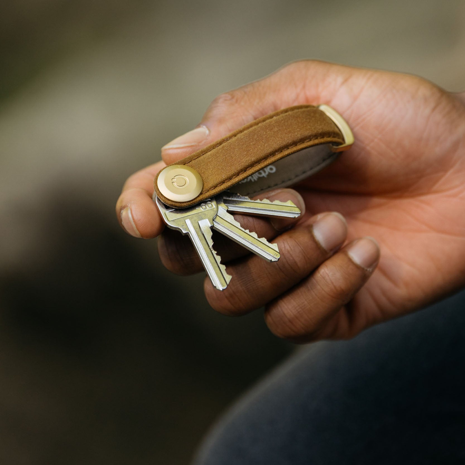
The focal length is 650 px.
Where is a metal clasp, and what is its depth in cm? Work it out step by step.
Pixel: (340, 127)
Opposite edges: (328, 105), (349, 148)
Size in pixels = sqrt((349 - 328)^2 + (148 - 105)^2) = 48 px
Actual size ≈ 2.0 cm
Depth = focal length * actual size / size in pixels = 650 * 2.0 / 48 = 27.1 cm
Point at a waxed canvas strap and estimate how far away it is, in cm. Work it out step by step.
Pixel: (260, 151)
Opposite edges: (155, 191), (332, 122)
Size in pixels = sqrt((332 - 155)^2 + (191 - 122)^2) = 190 px
Actual size ≈ 7.2 cm
Depth = focal length * actual size / size in pixels = 650 * 7.2 / 190 = 24.6 cm
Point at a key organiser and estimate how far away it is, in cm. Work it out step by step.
Pixel: (247, 175)
Opposite edges: (174, 228), (337, 113)
Size in pixels = sqrt((337 - 174)^2 + (228 - 113)^2) = 199 px
Actual size ≈ 7.4 cm
Depth = focal length * actual size / size in pixels = 650 * 7.4 / 199 = 24.2 cm
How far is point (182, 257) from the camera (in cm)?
26.1
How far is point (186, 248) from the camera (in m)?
0.26
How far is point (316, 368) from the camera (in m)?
0.32
